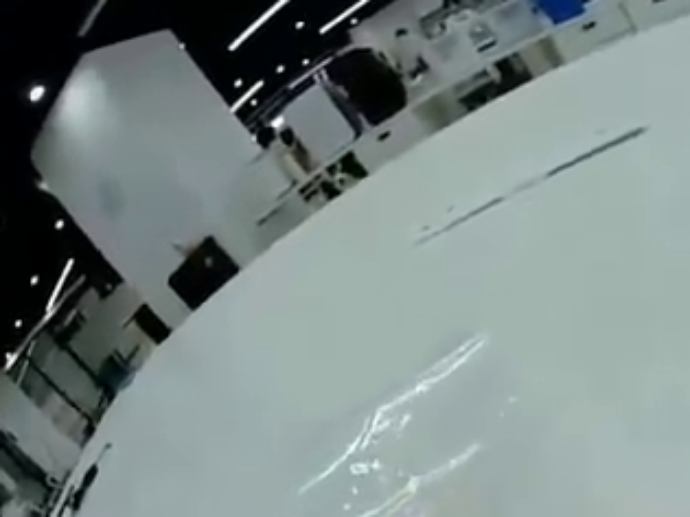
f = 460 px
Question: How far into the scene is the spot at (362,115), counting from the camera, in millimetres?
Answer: About 2486 millimetres.

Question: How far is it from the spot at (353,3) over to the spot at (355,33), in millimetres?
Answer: About 437 millimetres.

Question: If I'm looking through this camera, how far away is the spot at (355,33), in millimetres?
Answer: About 5606 millimetres.

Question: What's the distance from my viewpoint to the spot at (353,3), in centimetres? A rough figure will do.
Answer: About 531 centimetres.

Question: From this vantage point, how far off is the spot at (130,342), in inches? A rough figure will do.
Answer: About 214 inches.

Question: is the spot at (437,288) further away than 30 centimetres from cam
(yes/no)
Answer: Yes.

